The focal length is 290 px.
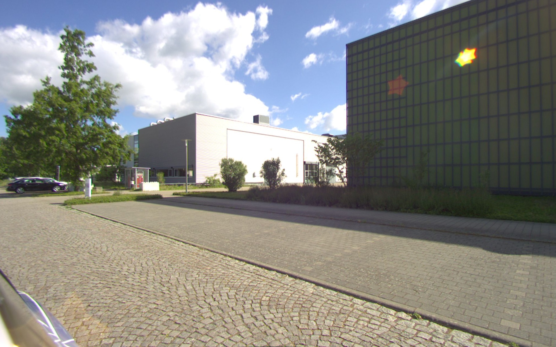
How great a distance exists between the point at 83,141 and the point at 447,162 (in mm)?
26822

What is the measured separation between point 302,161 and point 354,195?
36.7 metres

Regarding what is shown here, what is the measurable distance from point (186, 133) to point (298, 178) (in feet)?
66.3

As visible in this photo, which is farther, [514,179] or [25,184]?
[25,184]

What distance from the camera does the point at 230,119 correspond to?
1484 inches

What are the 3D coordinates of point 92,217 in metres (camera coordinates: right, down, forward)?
(-6.62, 1.61, 10.53)

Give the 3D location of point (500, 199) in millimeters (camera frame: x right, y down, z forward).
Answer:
(6989, 810, 8892)

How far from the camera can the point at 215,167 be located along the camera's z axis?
35.9 m

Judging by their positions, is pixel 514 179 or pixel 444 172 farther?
pixel 444 172

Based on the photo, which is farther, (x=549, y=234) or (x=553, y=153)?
(x=553, y=153)

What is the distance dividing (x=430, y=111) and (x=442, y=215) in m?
9.40

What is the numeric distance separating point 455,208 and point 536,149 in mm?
7585

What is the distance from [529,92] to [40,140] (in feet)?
105

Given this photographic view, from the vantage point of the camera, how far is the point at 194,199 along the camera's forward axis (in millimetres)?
17016

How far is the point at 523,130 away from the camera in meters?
13.7

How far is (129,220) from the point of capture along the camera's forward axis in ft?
30.9

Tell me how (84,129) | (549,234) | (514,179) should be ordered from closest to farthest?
(549,234) → (514,179) → (84,129)

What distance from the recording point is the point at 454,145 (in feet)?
51.3

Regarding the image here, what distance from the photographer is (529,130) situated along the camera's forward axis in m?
13.5

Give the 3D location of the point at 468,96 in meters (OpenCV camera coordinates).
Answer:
(10.27, -3.89, 15.19)

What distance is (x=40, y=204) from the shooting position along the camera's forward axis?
15.7m

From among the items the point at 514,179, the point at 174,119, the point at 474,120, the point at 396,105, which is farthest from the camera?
the point at 174,119

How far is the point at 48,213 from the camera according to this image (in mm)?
11875
